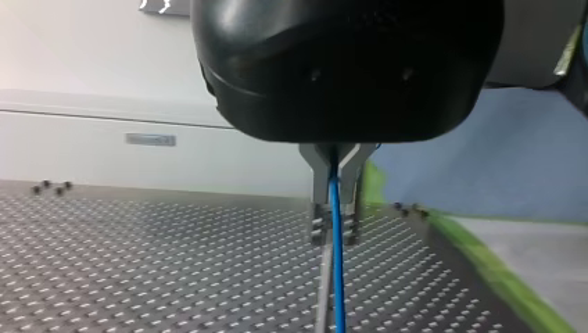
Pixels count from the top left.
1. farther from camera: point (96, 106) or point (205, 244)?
Point (96, 106)
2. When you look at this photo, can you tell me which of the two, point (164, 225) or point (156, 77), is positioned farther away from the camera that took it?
Point (156, 77)
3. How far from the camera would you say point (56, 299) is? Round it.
35 centimeters
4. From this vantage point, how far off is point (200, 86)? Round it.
128 centimeters
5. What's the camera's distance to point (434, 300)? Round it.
41 centimeters
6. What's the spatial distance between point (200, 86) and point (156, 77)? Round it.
13 centimeters
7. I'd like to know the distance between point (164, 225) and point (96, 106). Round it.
74 centimeters
